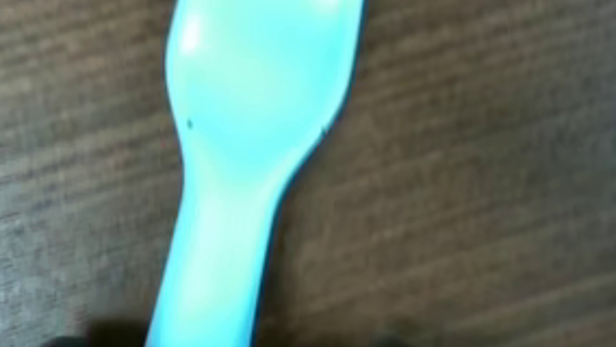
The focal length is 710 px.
Along the viewing direction, how far away is point (471, 109)? [cm]
The range from the camera to point (471, 109) is 10.7 cm.
Check: point (421, 243) nearer than 5 cm to camera? True or false?
false
Depth of point (313, 293) from the viewer? [cm]
The image puts point (313, 293) at a depth of 10.5 cm.
Please tell me the depth of point (491, 319) as seen from the camera. [cm]
The image puts point (491, 319) at a depth of 10.8 cm.
